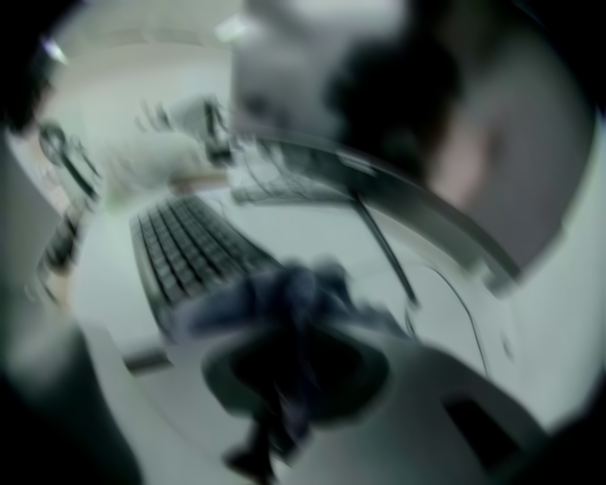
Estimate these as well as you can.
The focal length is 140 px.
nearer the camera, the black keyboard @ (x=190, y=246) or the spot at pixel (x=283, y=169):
the black keyboard @ (x=190, y=246)
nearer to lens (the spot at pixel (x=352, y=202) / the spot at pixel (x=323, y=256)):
the spot at pixel (x=323, y=256)
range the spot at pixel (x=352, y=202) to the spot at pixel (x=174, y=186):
42.3 cm
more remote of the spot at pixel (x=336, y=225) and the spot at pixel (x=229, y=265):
the spot at pixel (x=336, y=225)
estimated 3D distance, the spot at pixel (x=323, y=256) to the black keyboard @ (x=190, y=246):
17.4 cm
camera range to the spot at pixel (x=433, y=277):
19.7 cm
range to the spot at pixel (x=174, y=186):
26.9 cm
